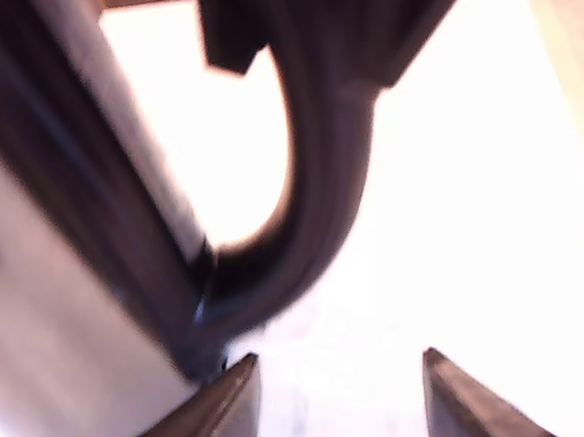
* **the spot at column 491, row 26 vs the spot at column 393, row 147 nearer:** spot at column 393, row 147
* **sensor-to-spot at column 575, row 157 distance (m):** 0.256
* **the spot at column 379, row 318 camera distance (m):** 0.215
